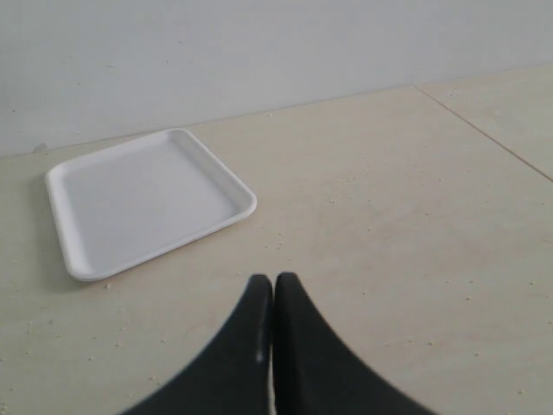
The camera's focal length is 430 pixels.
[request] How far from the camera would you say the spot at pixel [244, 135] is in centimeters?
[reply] 62 cm.
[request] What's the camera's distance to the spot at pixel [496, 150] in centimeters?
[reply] 52 cm.
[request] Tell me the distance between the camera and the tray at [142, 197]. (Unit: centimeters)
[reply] 51 cm.
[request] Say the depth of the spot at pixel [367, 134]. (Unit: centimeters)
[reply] 59 cm.
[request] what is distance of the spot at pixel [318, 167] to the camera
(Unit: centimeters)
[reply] 53 cm.
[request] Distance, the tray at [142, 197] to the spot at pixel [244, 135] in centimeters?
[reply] 19 cm.
